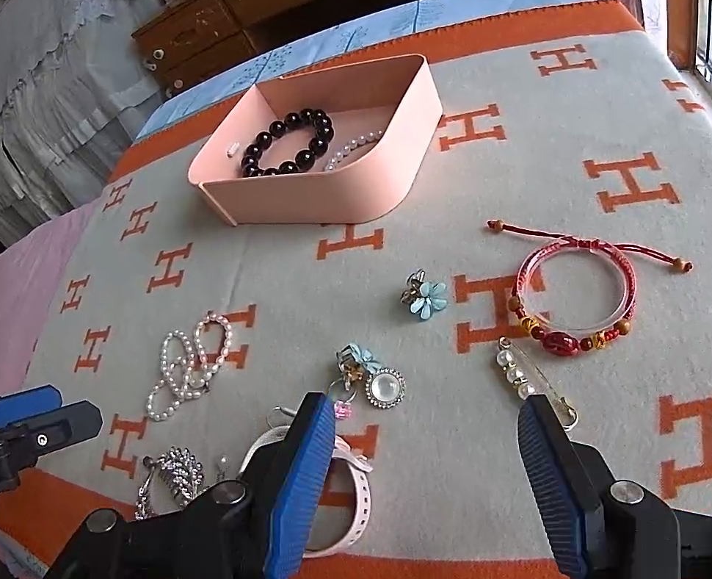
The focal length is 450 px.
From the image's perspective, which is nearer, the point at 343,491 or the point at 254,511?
the point at 254,511

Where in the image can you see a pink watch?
(333,490)

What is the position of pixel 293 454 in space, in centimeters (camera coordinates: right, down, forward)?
(-1.4, 3.5, 9.2)

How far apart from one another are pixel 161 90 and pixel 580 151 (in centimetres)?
149.8

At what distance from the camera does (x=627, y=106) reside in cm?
24.8

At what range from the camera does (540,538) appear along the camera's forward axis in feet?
0.491

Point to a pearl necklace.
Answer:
(190, 361)

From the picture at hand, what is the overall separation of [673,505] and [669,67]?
308 mm

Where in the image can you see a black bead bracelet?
[289, 145]

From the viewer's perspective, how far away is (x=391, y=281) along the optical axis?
252mm

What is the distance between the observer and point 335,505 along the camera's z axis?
0.196 meters

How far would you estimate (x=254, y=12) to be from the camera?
1.051m

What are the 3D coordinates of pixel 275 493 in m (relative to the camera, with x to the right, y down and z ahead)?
(-0.016, 0.038, 0.080)

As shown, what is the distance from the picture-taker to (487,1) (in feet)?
1.367

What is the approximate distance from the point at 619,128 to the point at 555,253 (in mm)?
111

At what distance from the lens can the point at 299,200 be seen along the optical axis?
0.943ft

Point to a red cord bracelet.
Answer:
(575, 299)

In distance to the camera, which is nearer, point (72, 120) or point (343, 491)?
point (343, 491)

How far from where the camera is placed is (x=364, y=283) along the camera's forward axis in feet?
0.850

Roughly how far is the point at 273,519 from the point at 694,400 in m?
0.174

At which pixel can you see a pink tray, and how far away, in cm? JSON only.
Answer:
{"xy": [326, 203], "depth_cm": 28.1}

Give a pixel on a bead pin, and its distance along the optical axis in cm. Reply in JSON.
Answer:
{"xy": [524, 372], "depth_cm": 19.1}

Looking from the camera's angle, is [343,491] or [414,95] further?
[414,95]
